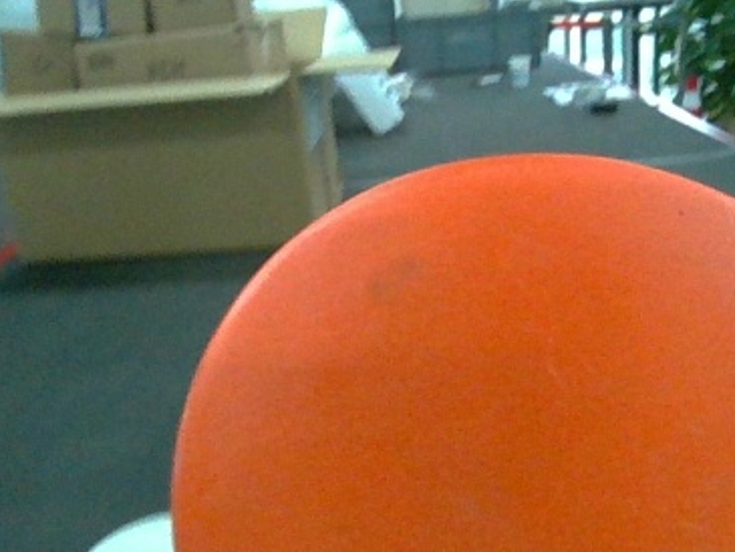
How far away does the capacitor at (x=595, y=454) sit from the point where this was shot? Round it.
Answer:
6 cm
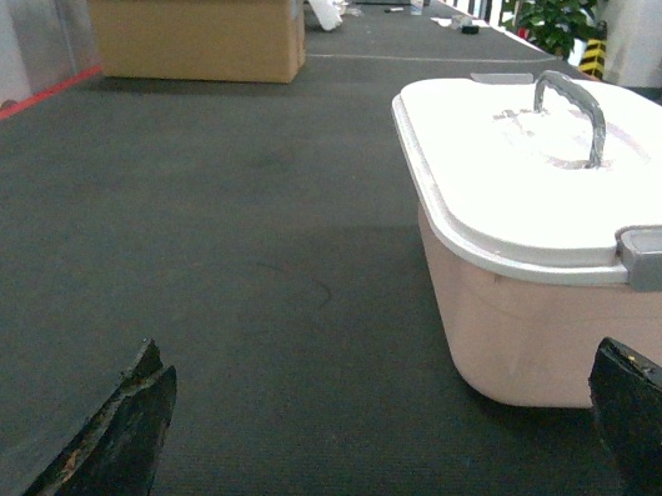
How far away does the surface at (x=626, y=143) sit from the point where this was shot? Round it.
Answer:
37 cm
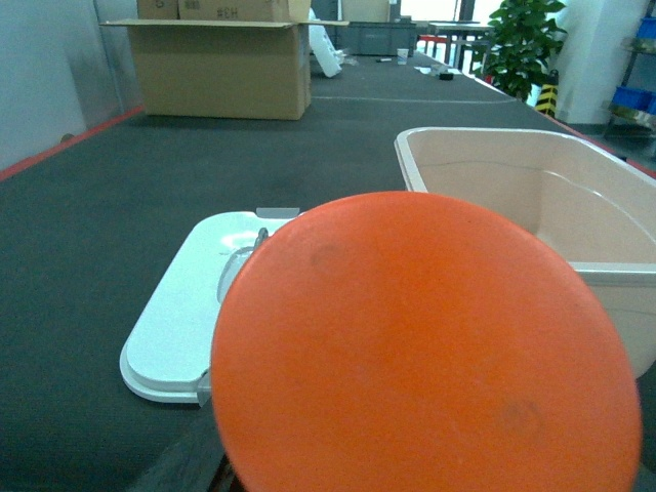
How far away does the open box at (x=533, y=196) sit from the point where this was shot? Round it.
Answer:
56 cm
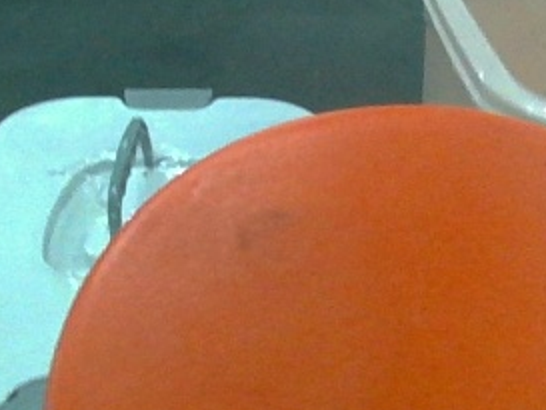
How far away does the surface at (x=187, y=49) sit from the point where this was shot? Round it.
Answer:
78 cm
